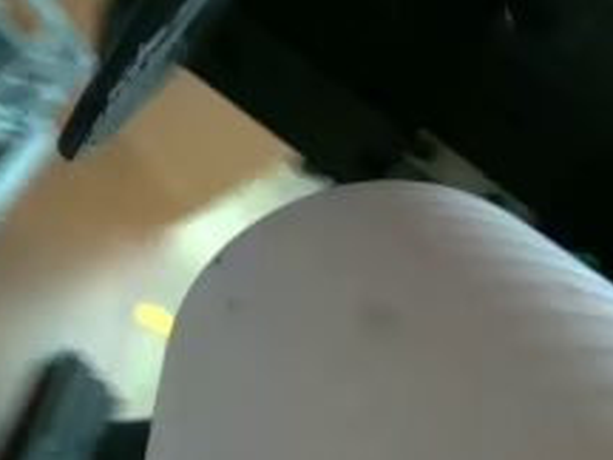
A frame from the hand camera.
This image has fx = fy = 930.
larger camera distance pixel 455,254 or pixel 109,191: Pixel 109,191
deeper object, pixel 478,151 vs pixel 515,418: Pixel 478,151
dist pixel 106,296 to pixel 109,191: 13.4 centimetres
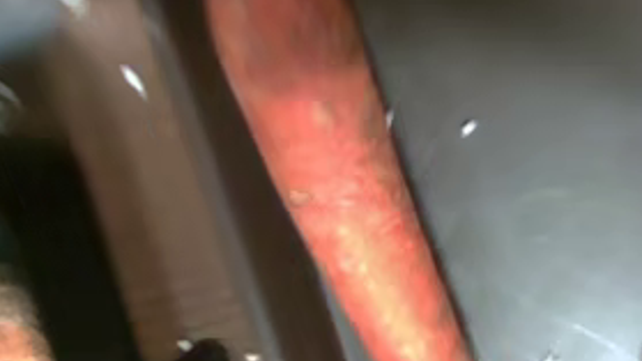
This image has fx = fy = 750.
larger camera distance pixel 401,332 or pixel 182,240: Pixel 182,240
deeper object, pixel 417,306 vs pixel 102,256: Pixel 102,256
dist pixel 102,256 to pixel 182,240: 2.0 centimetres
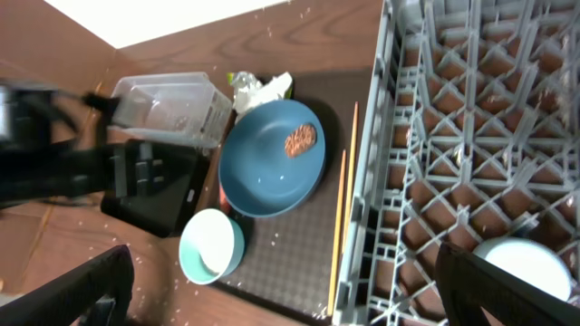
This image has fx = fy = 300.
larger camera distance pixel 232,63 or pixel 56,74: Pixel 56,74
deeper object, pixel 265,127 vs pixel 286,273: Pixel 265,127
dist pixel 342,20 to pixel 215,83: 31.4 centimetres
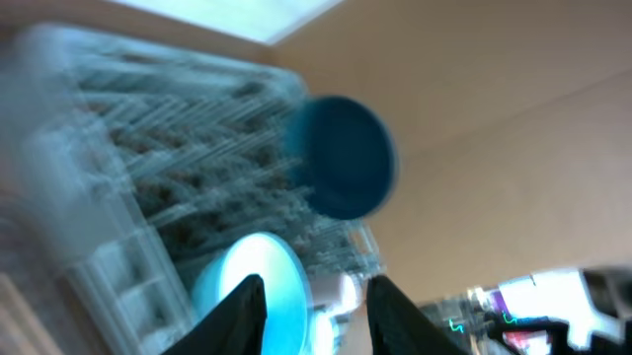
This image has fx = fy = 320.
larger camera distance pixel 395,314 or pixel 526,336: Pixel 526,336
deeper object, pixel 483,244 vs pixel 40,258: Pixel 483,244
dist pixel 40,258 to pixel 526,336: 45.4 centimetres
